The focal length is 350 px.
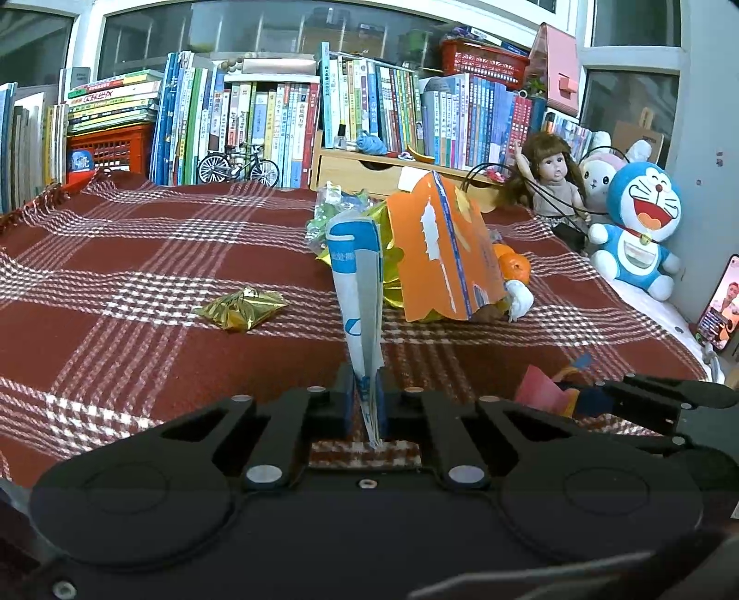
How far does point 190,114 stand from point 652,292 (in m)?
1.005

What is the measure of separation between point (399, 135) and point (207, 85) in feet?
1.473

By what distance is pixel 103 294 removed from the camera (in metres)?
0.245

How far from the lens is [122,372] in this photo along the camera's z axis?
0.597 ft

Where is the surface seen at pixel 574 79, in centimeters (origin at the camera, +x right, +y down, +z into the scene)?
(54.1, -54.8, 65.1)

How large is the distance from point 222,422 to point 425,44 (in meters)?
1.087

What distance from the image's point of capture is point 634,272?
1.641 ft

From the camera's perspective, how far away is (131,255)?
1.031 ft

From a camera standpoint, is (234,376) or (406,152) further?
(406,152)

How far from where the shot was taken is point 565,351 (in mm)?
290

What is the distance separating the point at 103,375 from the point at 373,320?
0.193 meters

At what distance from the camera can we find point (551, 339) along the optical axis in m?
0.303

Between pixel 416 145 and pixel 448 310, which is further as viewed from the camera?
pixel 416 145

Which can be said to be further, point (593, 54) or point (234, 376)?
point (593, 54)

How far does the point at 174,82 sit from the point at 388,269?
622 mm

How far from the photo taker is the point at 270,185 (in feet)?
2.256

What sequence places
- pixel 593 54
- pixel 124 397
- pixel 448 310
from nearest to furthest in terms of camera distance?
pixel 124 397 < pixel 448 310 < pixel 593 54

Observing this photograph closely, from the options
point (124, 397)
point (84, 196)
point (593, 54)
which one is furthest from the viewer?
point (593, 54)

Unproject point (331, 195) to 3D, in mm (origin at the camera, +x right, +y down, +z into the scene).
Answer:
(-44, -116, 414)

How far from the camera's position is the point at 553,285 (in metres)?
0.429

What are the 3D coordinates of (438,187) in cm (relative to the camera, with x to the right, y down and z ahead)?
(6.4, -9.3, 29.7)

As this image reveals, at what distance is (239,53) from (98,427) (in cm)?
100.8

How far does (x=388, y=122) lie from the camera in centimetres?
72.3
